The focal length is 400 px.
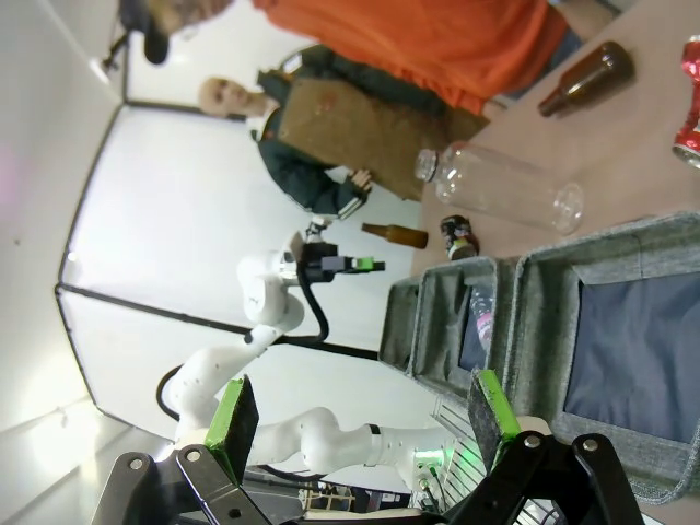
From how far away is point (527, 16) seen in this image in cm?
57.7

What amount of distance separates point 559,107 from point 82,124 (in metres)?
2.141

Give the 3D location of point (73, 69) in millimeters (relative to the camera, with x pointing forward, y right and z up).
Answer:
(1492, -1404, 1020)

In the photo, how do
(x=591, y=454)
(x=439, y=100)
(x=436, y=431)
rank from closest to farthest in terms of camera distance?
(x=591, y=454) < (x=436, y=431) < (x=439, y=100)

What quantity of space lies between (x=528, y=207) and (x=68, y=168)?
2090 millimetres

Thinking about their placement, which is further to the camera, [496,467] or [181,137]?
[181,137]

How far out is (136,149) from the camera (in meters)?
1.498

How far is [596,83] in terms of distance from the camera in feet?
1.379

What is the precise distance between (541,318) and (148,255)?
4.652ft

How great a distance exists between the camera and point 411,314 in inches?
42.18

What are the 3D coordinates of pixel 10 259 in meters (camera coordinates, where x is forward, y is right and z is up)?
(1.335, -1.539, 0.048)

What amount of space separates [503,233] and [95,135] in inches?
81.97

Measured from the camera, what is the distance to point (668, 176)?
1.037ft

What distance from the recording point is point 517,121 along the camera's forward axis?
679 mm

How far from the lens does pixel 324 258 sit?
0.848 metres

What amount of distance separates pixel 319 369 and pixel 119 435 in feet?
6.234

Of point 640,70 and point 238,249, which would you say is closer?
point 640,70

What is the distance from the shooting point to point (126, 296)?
54.75 inches

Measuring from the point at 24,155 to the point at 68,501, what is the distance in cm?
179.5

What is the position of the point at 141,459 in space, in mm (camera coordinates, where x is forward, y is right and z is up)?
(88, -56, -51)

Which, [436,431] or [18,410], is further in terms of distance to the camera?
[18,410]

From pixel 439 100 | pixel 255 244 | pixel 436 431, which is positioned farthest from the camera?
pixel 255 244

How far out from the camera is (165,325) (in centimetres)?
142.1
